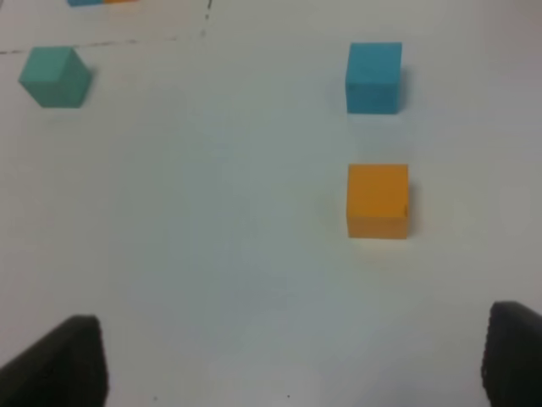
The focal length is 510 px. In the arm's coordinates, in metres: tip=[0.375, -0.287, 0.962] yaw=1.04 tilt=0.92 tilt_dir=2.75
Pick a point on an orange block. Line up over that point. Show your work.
Orange block: pixel (378, 201)
Going straight down, the gripper lands: below the image
Offset right in the image ≈ 0.034 m
Offset up in the image ≈ 0.132 m
Image right, in the arm's axes = (cos(yaw), sin(yaw)) = (cos(1.04), sin(1.04)) = (0.506, 0.862)
Image up, in the arm's axes = (-sin(yaw), cos(yaw)) = (-0.862, 0.506)
Move = offset right · image right + offset up · image up = 0.034 · (0.506, 0.862) + 0.132 · (-0.862, 0.506) = (-0.097, 0.096) m
Goal = tip + move = (0.375, -0.287) + (-0.097, 0.096) = (0.278, -0.191) m
Distance to move = √((-0.097)² + 0.096²) = 0.136 m
Already lined up (within 0.02 m)? 0.136 ≥ 0.02, so no
